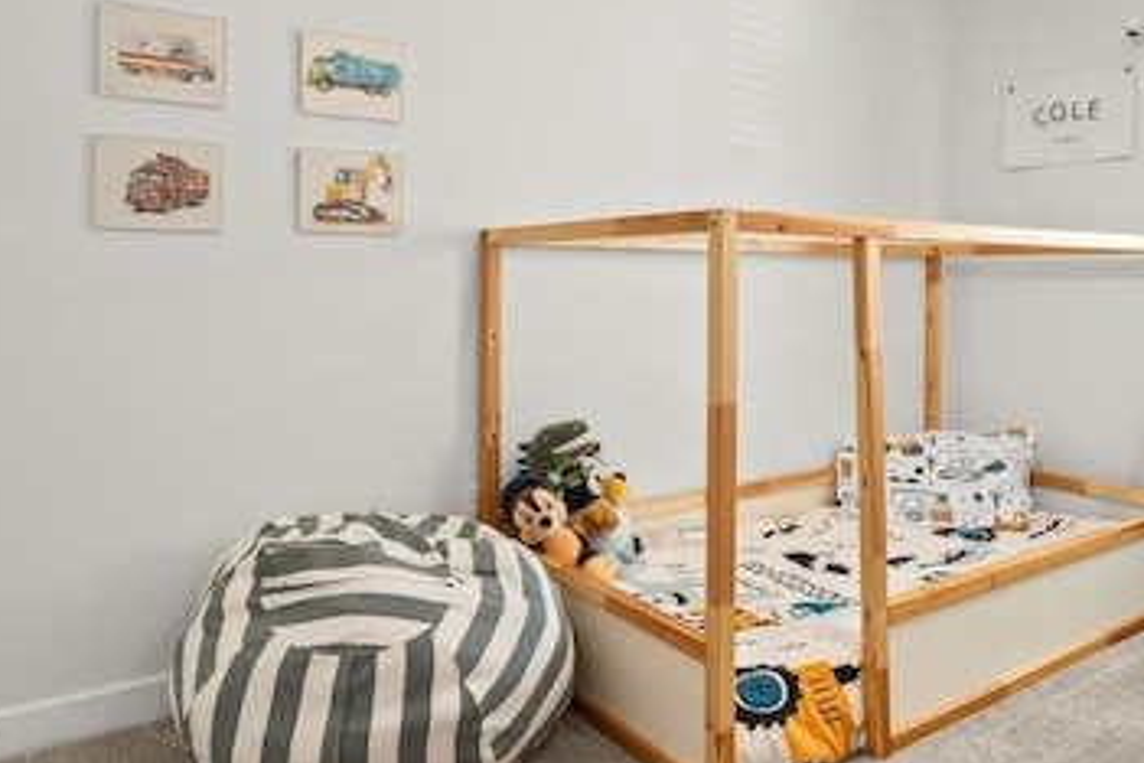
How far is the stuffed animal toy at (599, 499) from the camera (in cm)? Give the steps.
Opposite edges: (595, 446), (621, 568)
Physical size ≈ 32.6 cm
Apparent size = √((621 - 595)² + (568 - 446)²) = 125 px
Focal length ≈ 990 px
Depth = focal length × physical size / apparent size = 990 × 32.6 / 125 = 258.2 cm
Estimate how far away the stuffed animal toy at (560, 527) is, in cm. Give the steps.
Opposite edges: (501, 493), (616, 528)
Physical size ≈ 30.3 cm
Apparent size = √((616 - 501)² + (528 - 493)²) = 120 px
Depth = focal length × physical size / apparent size = 990 × 30.3 / 120 = 250.0 cm
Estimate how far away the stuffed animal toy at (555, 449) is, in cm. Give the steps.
Opposite edges: (517, 459), (602, 458)
Physical size ≈ 22.4 cm
Apparent size = √((602 - 517)² + (459 - 458)²) = 85 px
Depth = focal length × physical size / apparent size = 990 × 22.4 / 85 = 260.9 cm
